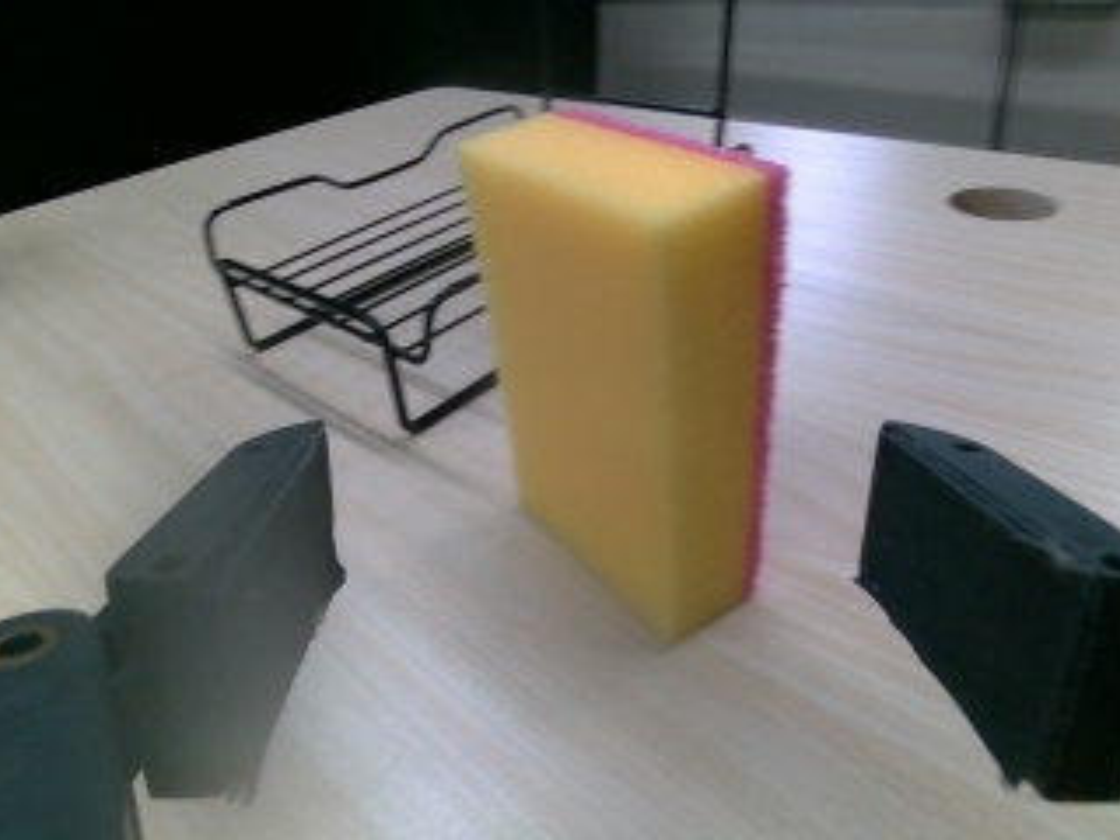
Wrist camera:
how long is the sponge
A rough figure will do. Write numbers in words.
One hundred twelve millimetres
Camera-wise, the rack at 376,274 or the sponge, which is closer?
The sponge
